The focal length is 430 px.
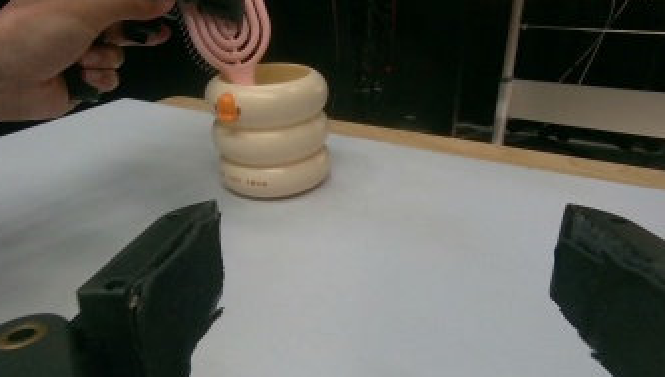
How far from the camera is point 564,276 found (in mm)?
93

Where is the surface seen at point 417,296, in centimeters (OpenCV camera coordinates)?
(5.2, 6.6, 26.2)

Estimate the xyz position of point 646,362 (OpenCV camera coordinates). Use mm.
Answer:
(54, 30, 71)

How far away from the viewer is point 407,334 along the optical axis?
0.774ft

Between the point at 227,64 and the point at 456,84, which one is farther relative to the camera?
the point at 456,84

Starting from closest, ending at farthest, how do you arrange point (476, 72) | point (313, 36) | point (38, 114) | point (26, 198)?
point (38, 114), point (26, 198), point (313, 36), point (476, 72)

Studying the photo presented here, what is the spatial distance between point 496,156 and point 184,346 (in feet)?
1.545

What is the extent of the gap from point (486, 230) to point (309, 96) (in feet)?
0.569

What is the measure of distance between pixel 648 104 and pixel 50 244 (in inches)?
67.32

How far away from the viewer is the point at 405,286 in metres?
0.272

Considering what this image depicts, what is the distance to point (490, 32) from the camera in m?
1.741

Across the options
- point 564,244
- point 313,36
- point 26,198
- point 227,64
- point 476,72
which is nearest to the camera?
point 564,244

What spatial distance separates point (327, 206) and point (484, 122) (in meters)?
1.792

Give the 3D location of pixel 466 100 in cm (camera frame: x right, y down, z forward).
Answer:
(59.0, -38.3, 189.6)

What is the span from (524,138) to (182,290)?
2.152 metres

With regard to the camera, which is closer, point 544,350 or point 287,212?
point 544,350

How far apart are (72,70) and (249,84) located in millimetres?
125

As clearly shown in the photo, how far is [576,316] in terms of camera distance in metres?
0.089

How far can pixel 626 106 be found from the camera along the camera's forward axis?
4.804 ft

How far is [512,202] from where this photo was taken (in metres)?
0.359

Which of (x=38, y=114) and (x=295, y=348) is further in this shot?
(x=38, y=114)

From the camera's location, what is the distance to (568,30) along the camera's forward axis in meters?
1.670

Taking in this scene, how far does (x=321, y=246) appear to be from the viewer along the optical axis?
1.030 feet
